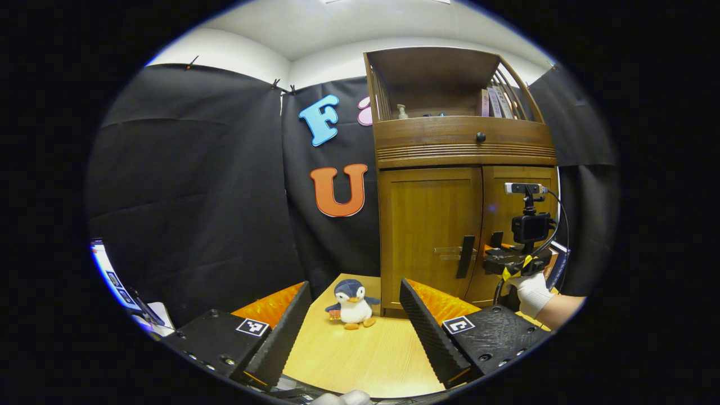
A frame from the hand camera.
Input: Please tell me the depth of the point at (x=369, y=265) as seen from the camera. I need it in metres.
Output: Around 0.936 m.
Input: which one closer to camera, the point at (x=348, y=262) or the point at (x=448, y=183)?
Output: The point at (x=448, y=183).
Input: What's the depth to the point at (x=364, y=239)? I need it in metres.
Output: Around 0.919 m.
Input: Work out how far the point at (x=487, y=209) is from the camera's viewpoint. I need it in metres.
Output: Around 0.373 m.
